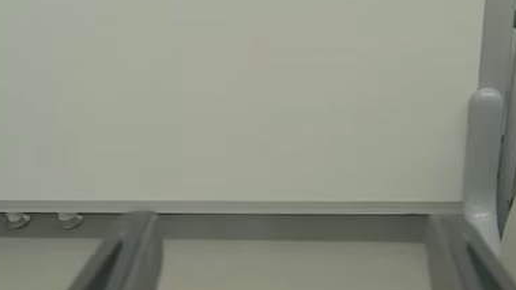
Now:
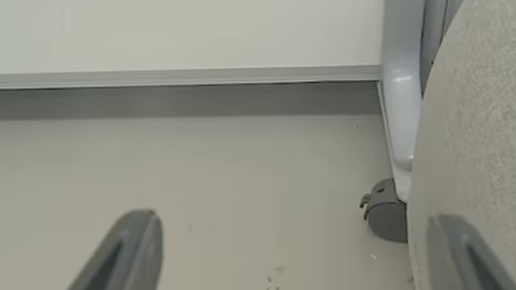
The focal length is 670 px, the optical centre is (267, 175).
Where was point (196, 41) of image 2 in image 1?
[304, 179]
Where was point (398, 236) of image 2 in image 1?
out of view
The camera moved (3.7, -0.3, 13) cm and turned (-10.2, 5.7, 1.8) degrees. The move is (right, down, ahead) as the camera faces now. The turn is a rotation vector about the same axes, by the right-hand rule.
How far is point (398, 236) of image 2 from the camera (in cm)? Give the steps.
Same point in image 1: out of view, so can't triangulate
Depth: about 64.4 cm
